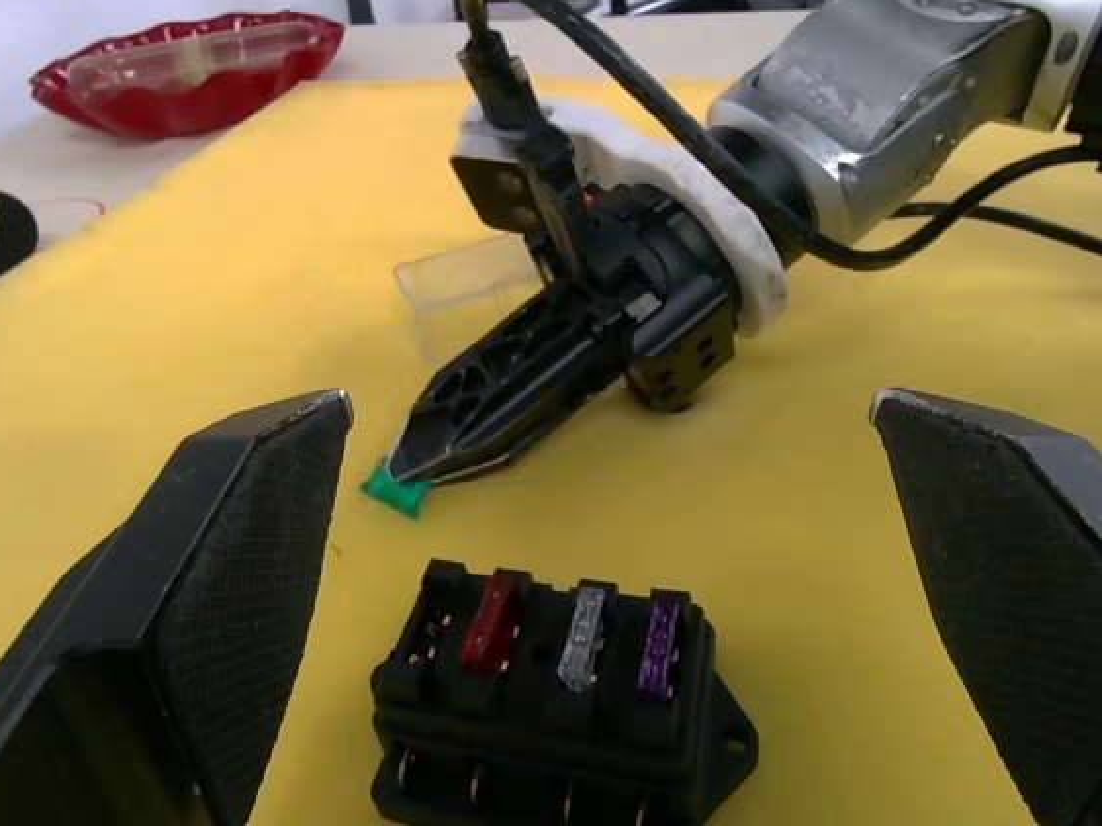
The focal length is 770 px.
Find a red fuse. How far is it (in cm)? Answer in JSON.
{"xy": [486, 623], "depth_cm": 15.1}
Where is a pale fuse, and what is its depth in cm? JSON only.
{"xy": [586, 631], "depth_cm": 14.7}
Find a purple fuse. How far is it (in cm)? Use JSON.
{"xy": [658, 639], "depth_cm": 14.4}
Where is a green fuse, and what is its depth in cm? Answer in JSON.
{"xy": [390, 486], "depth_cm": 22.2}
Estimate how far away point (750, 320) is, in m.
0.226
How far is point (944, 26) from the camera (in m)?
0.215
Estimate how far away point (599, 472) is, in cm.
22.7
